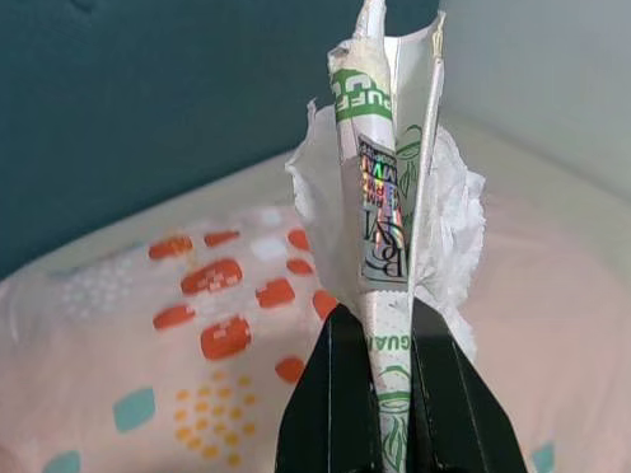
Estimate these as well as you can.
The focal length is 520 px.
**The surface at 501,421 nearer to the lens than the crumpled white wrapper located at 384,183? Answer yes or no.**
yes

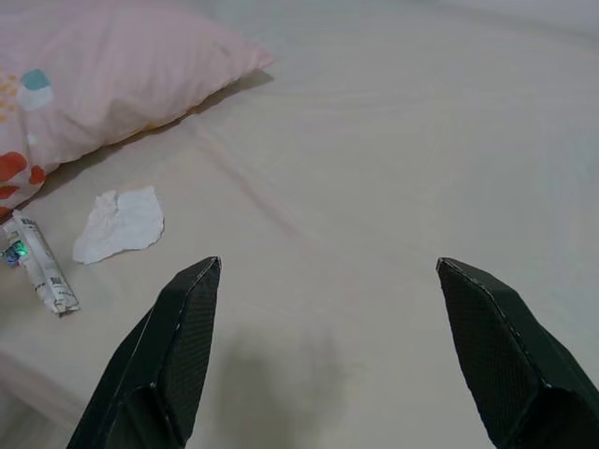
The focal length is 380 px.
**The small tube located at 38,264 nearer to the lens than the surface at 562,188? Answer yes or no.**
yes

